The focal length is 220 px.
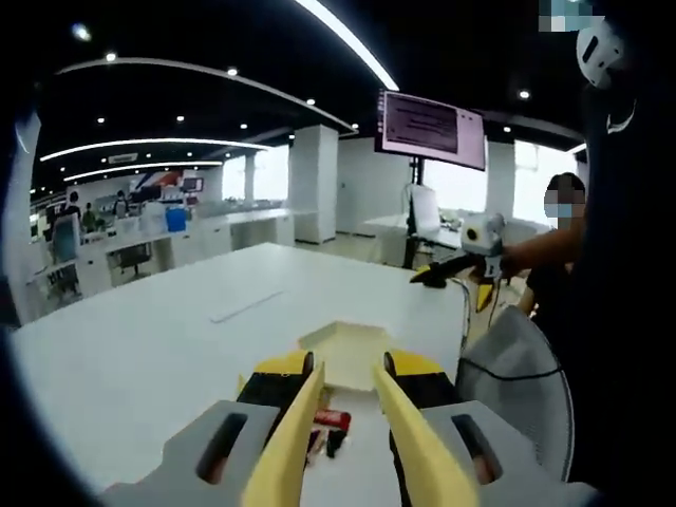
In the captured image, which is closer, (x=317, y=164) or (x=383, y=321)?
(x=383, y=321)

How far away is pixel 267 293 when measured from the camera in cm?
71.4

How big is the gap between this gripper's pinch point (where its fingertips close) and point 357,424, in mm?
258

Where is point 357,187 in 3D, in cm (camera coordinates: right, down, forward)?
(23.6, -162.0, 508.9)

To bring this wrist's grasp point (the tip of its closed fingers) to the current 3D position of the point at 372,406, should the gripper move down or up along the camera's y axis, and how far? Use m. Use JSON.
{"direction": "down", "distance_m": 0.199}

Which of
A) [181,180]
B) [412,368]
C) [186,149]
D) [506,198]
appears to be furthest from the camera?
[181,180]

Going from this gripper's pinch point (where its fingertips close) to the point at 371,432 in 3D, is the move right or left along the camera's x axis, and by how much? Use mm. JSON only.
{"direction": "right", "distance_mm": 38}

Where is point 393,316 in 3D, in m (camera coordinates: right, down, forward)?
(0.129, 0.168, 0.604)

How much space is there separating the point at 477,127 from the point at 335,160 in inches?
162.73

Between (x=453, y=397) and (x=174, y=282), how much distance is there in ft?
3.28

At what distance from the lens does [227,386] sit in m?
0.32

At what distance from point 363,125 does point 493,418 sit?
5307 millimetres

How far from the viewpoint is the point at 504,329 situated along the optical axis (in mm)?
327

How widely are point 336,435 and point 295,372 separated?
0.858 ft

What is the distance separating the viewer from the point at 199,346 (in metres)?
0.40

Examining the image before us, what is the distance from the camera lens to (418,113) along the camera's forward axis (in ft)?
2.88

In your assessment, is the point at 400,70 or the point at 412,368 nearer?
the point at 412,368

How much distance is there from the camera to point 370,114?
3.84 metres

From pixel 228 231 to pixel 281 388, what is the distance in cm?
274.3

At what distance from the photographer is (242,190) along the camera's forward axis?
5890 mm

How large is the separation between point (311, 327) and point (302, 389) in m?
0.49

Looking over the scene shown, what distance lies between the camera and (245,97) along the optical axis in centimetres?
275.5

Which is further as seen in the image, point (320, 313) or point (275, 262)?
point (275, 262)

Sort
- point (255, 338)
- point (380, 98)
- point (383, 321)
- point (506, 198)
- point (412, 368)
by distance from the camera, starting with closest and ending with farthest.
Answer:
point (412, 368)
point (255, 338)
point (383, 321)
point (380, 98)
point (506, 198)

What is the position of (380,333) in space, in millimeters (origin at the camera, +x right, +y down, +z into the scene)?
(76, 175, 485)

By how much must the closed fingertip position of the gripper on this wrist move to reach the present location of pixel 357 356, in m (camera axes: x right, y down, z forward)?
(0.023, 0.158, 0.308)

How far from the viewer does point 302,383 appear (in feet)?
0.25
